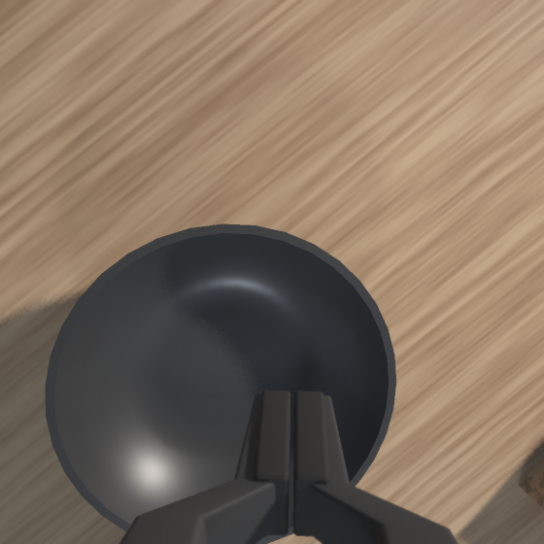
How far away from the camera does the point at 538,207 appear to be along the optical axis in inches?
8.25

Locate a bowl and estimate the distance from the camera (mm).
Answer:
(203, 361), 194 mm

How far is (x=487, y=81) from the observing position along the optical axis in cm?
19.5

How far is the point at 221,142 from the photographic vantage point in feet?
0.602

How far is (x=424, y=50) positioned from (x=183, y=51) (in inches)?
3.60

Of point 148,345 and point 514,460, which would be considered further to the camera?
point 514,460

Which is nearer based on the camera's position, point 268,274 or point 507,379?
point 268,274

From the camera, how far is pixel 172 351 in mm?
191

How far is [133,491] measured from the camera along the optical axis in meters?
0.181

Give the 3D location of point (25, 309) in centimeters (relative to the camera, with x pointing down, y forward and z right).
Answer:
(1.4, 18.3, -9.2)

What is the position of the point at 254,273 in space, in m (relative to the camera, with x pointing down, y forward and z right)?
(0.001, 0.185, -0.007)

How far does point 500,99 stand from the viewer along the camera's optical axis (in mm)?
198

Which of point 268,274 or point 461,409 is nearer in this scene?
point 268,274

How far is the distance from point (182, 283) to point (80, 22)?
9.6 centimetres

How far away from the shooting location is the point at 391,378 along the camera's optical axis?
178mm

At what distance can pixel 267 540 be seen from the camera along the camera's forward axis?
7.21 inches

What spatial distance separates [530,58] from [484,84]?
2.2 cm

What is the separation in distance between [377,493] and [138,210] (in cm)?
16.3
